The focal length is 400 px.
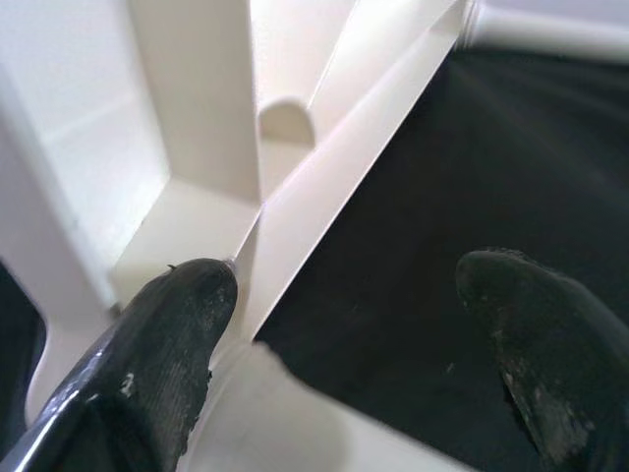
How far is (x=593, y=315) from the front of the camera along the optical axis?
6.4 centimetres

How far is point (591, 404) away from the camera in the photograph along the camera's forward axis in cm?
6.1

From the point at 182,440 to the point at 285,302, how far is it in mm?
110

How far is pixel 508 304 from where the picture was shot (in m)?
0.08

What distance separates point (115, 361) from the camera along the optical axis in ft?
0.19

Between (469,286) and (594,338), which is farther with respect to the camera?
(469,286)

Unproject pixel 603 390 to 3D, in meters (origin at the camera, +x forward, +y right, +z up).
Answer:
(0.059, 0.043, -0.024)

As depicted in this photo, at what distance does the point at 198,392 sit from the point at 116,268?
0.04 meters

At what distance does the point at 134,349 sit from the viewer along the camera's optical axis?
2.37 inches

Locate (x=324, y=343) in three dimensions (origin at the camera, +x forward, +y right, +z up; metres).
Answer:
(0.170, 0.004, -0.048)

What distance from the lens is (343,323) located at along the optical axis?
178 mm

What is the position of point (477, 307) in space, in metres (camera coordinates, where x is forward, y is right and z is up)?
(0.092, 0.037, -0.018)

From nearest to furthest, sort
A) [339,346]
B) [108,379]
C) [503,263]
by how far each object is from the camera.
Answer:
[108,379], [503,263], [339,346]

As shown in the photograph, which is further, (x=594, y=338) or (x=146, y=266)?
(x=146, y=266)

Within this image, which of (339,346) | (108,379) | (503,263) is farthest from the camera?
(339,346)

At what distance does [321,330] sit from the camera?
17.4 cm

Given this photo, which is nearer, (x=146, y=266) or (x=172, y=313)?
(x=172, y=313)

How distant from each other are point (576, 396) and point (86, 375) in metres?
0.07

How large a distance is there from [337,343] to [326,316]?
0.048 ft

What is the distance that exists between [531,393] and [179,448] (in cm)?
6.4

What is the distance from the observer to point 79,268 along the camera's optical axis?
0.10m

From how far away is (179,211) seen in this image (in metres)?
0.12
